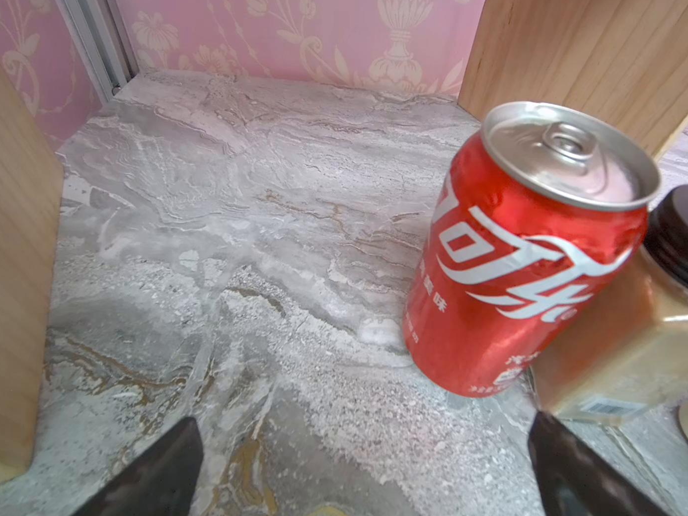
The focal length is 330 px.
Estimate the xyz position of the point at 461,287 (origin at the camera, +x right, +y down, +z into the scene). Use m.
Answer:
(0.041, 0.009, 0.114)

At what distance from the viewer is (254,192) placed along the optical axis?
257 mm

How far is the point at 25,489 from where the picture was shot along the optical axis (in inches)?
5.57

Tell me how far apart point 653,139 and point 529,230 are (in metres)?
0.211

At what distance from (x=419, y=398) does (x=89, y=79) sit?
42.5 cm

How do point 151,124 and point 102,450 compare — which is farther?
point 151,124

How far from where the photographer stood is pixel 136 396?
163 millimetres

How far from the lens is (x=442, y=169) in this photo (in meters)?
0.288

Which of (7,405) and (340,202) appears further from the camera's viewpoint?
(340,202)

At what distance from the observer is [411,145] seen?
1.015 feet

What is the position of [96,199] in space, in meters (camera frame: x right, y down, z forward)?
(-0.171, -0.039, 0.244)

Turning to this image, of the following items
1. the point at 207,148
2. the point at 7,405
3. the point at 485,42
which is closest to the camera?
the point at 7,405

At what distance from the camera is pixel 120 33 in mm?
379

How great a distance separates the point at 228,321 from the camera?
18.8 centimetres

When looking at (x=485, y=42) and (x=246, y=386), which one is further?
(x=485, y=42)

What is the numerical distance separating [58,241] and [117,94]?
7.62 inches

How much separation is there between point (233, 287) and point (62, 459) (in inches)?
3.74

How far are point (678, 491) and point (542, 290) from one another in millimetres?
135

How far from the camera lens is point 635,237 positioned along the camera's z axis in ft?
0.292

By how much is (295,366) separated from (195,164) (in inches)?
7.27

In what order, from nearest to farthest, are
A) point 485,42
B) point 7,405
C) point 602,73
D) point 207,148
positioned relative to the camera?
point 7,405 → point 602,73 → point 207,148 → point 485,42

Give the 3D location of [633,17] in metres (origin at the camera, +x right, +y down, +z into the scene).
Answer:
(0.189, -0.147, 0.198)

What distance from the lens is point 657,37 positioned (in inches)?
7.52
